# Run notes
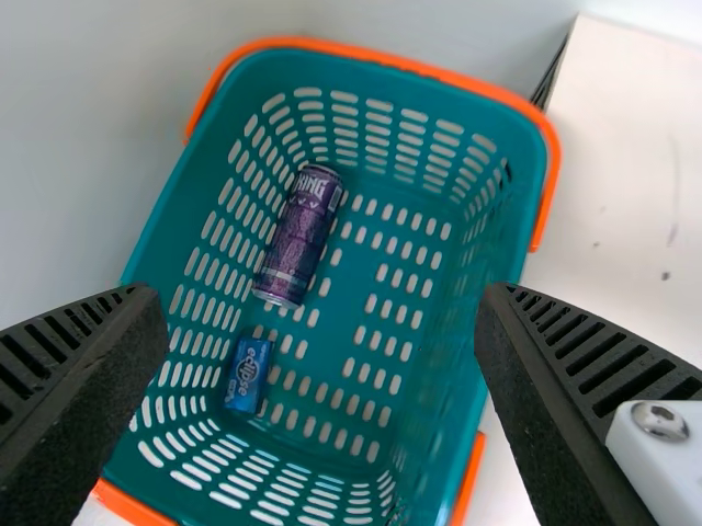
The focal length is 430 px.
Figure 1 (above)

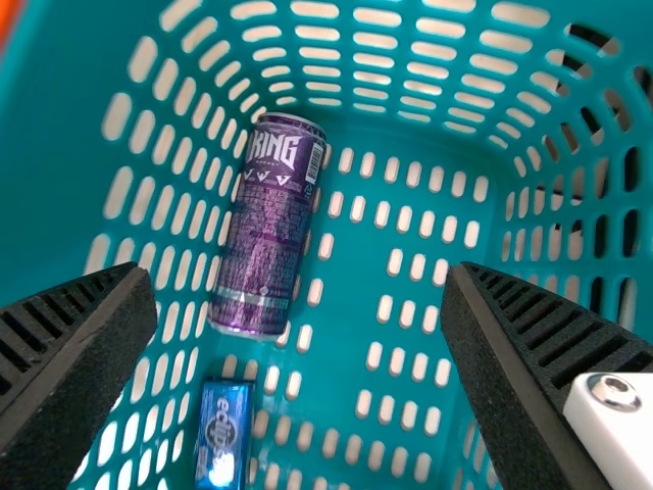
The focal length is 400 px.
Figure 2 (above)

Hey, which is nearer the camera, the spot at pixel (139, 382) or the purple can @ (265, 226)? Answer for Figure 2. the spot at pixel (139, 382)
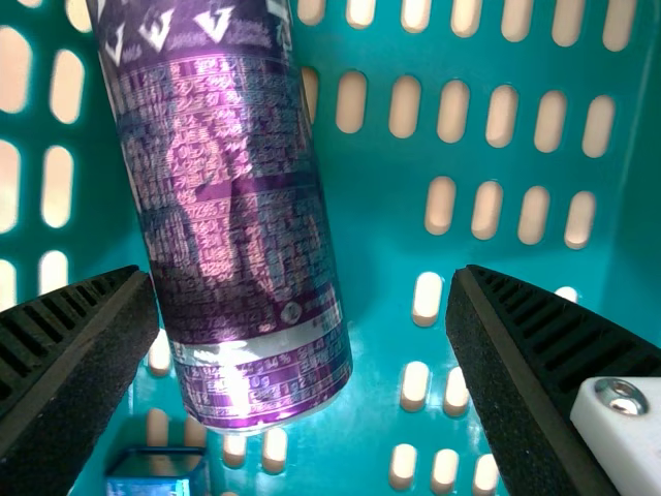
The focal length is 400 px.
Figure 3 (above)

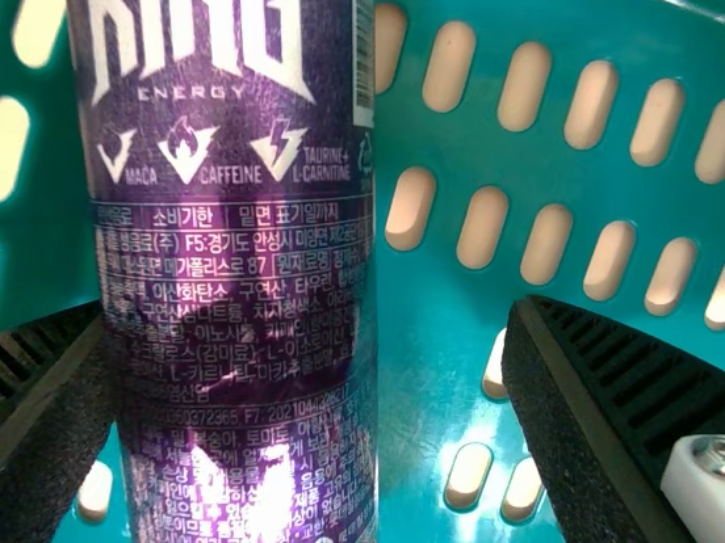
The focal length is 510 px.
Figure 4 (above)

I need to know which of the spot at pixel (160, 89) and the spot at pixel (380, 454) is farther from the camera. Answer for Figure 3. the spot at pixel (380, 454)
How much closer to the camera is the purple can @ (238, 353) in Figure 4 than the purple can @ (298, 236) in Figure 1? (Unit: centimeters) 36.7 centimeters
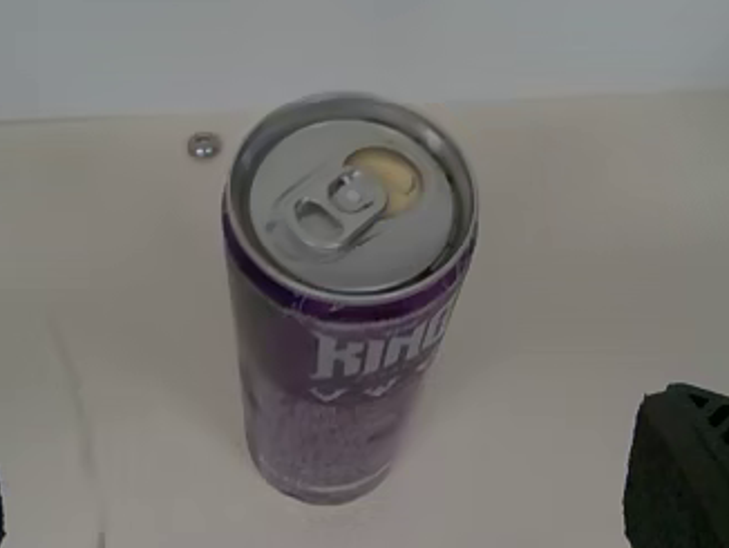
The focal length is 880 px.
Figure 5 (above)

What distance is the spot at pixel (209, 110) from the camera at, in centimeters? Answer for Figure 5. about 38.3 centimeters
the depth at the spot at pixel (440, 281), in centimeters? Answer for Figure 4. about 13.8 centimeters
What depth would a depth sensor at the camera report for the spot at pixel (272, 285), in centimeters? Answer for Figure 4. about 8.4 centimeters
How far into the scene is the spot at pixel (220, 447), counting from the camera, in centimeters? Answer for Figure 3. about 17.6 centimeters
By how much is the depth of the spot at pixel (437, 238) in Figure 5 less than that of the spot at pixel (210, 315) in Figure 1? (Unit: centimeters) 22.2 centimeters
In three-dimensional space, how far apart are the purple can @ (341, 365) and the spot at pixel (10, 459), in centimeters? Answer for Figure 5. about 16.5 centimeters
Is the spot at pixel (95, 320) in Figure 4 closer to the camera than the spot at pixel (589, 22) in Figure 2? yes
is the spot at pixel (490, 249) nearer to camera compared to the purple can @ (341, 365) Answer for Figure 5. no
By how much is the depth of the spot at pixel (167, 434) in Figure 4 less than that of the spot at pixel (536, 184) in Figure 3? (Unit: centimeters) 6.4 centimeters
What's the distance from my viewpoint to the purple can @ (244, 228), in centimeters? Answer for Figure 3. about 10.2 centimeters
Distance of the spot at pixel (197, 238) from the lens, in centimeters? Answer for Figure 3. about 10.2 centimeters
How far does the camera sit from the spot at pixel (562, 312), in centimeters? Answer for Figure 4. about 11.0 centimeters
